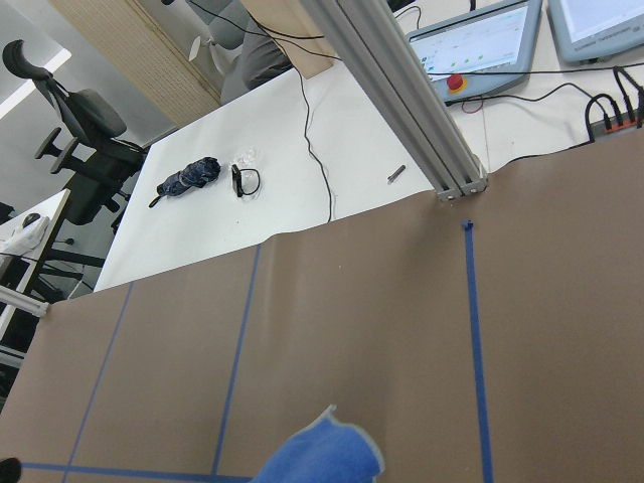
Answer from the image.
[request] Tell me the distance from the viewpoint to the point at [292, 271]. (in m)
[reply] around 0.796 meters
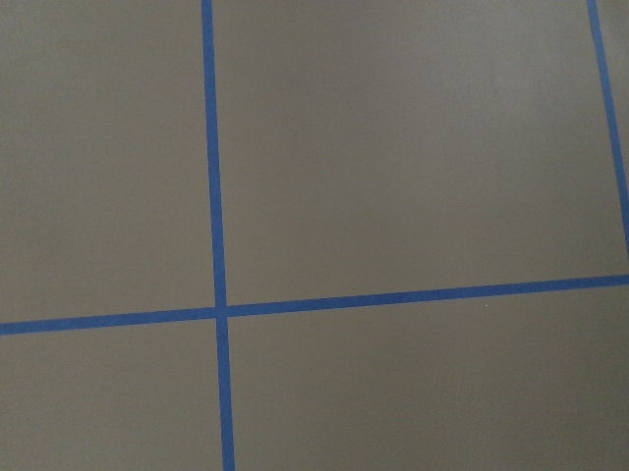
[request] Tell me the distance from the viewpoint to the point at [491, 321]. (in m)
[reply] around 0.441 meters
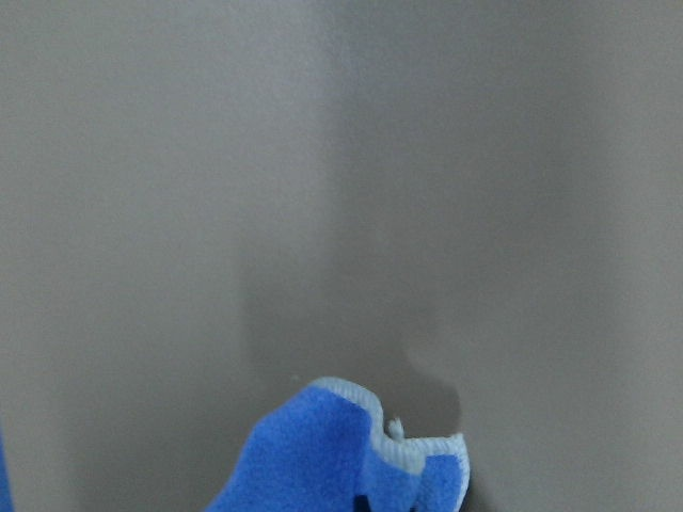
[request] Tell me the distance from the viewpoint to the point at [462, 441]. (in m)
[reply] around 0.194 meters
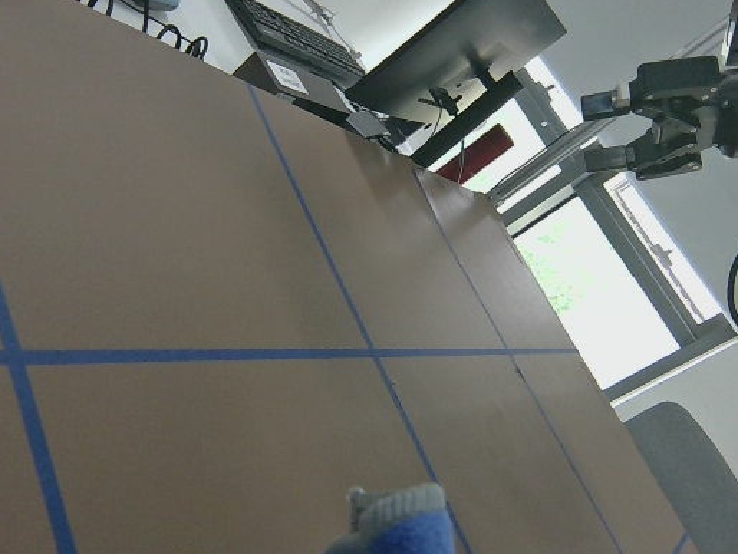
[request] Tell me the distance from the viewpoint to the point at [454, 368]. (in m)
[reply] around 0.870 meters
